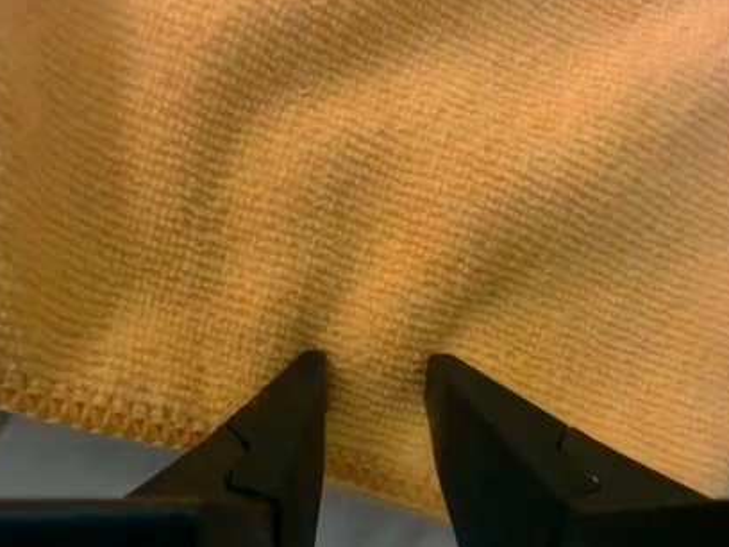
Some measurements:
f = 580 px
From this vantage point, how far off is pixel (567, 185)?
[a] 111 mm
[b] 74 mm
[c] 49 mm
[a]
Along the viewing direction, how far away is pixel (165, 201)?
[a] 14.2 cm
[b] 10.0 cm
[b]
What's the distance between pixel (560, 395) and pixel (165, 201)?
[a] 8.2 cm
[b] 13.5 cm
[a]
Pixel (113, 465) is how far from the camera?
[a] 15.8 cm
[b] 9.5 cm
[b]
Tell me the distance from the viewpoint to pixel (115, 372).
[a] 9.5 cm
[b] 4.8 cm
[a]
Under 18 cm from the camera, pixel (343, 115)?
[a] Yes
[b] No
[a]
